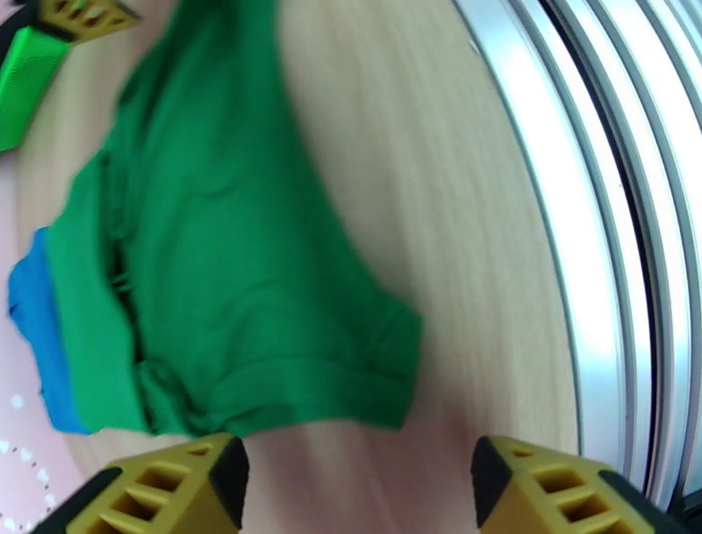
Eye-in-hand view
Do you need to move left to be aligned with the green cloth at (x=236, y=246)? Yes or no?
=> yes
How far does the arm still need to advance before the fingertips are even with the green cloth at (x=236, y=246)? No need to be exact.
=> 10 centimeters
